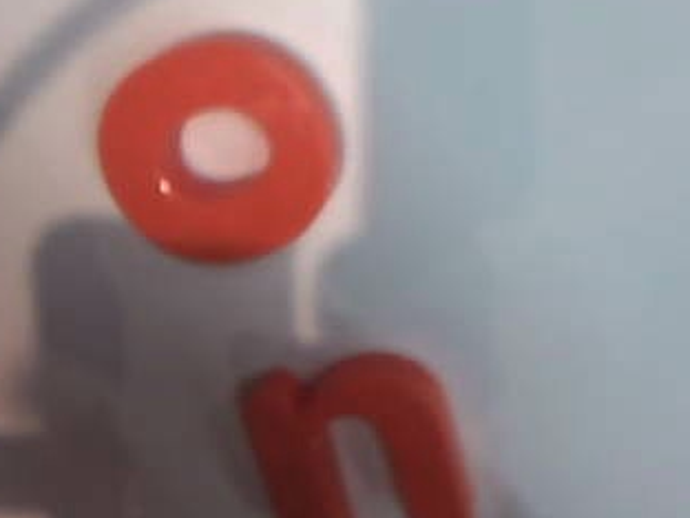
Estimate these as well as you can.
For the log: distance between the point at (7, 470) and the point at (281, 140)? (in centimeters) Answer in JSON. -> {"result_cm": 5.6}
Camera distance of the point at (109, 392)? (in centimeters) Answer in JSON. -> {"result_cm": 12.3}
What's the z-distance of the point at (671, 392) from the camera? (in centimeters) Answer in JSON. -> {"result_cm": 11.2}
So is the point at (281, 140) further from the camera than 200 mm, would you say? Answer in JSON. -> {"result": false}
